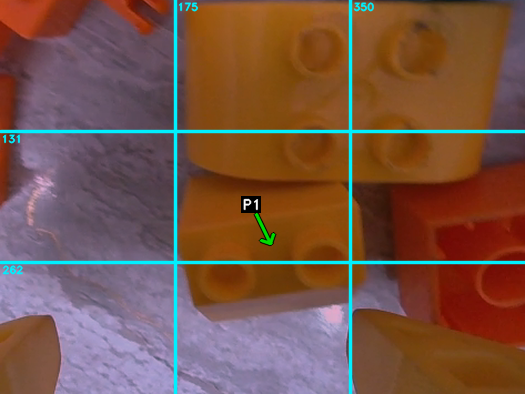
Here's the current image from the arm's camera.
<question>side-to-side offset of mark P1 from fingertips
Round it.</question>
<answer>right: 0.01 m</answer>
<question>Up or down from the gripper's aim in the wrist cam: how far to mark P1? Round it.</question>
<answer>up: 0.03 m</answer>
